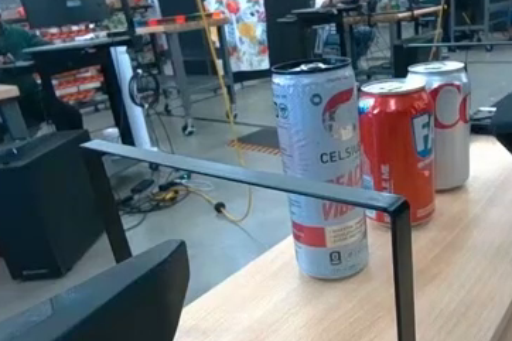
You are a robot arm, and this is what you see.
(1) If the gripper slid straight sideways into the orange can at (395, 101), which side of the orange can at (395, 101), as the camera sees it, would take the hit, left or right?
Solution: Left
(2) If the robot turned its wrist camera as little as possible so that the orange can at (395, 101) just slipped out of view, would it turn right or left?
Solution: Left
